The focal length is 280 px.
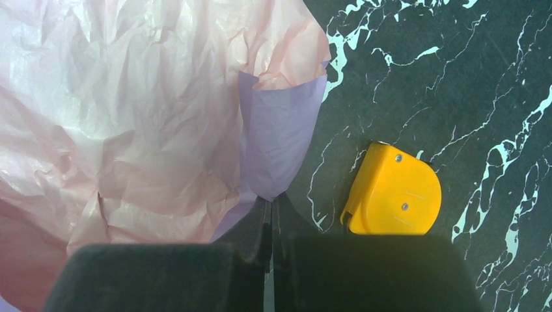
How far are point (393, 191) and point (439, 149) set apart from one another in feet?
0.20

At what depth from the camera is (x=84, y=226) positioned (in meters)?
0.14

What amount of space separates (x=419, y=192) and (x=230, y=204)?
113 mm

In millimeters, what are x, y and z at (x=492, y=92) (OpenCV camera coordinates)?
(156, -48, 202)

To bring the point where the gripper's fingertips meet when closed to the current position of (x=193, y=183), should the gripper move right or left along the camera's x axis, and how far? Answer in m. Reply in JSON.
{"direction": "left", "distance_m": 0.038}

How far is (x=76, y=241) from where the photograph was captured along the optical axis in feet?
0.47

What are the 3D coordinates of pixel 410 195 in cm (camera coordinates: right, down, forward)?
(8.1, 2.2, 16.9)

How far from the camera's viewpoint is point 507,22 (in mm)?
196

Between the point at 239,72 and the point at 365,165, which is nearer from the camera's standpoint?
the point at 239,72

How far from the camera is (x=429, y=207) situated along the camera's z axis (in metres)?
0.17

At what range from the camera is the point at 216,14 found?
0.467 ft

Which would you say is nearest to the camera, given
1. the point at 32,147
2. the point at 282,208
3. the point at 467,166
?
the point at 282,208

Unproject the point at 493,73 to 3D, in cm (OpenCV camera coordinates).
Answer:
(15.5, -6.1, 19.9)

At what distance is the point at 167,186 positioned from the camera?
0.495ft

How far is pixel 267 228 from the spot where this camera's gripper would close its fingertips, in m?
0.06

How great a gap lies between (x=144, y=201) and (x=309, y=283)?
140 mm

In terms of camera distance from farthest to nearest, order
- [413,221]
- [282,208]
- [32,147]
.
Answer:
[413,221] → [32,147] → [282,208]

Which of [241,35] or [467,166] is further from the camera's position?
[467,166]

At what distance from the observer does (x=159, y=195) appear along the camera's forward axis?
0.495 feet

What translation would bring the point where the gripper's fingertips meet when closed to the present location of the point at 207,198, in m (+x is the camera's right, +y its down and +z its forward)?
(-0.030, 0.005, 0.008)

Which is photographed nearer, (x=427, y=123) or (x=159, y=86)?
(x=159, y=86)

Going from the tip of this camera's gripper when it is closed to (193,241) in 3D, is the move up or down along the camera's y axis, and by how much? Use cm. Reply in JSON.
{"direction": "down", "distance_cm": 2.8}

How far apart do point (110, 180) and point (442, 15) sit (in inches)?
8.71

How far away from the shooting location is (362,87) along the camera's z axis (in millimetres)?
172

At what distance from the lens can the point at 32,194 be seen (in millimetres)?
134

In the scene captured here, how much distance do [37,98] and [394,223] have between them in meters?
0.20

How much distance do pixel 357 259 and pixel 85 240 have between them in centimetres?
15.6
